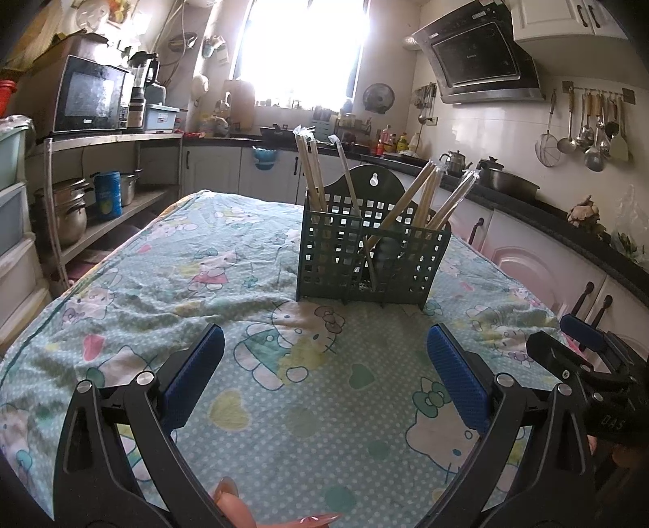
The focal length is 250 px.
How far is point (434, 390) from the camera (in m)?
0.191
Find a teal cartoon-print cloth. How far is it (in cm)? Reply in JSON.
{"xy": [325, 407], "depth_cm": 16.7}
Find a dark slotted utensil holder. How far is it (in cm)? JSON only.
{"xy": [406, 257], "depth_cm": 28.9}
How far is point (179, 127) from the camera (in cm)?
145.5
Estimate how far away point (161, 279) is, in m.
0.274
